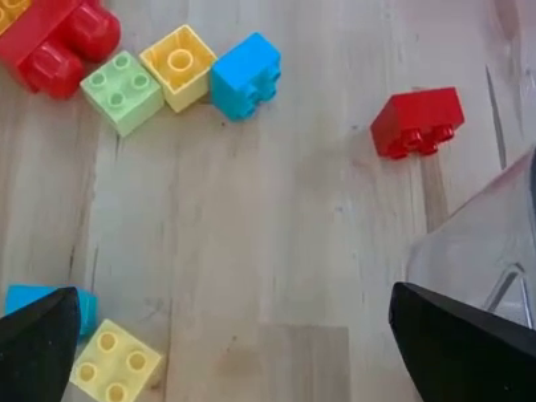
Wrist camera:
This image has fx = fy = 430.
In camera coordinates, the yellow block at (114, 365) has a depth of 192 millimetres.
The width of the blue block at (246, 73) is 44 millimetres.
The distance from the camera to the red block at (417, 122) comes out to 206 millimetres.
